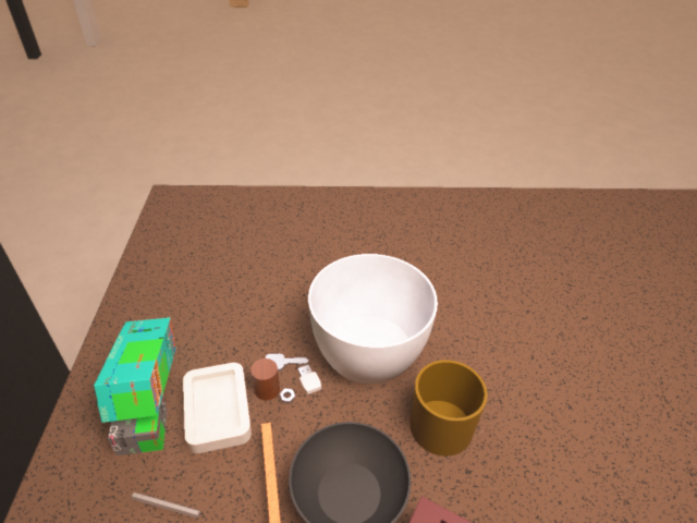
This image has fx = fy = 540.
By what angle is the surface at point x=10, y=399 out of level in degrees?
90°
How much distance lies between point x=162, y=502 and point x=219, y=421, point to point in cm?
8.5 centimeters
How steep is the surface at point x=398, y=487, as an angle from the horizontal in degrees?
53°
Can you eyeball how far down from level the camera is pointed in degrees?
42°
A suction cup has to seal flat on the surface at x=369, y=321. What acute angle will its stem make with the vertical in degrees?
1°
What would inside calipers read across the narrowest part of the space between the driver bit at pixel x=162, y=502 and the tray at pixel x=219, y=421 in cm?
4.8 centimeters
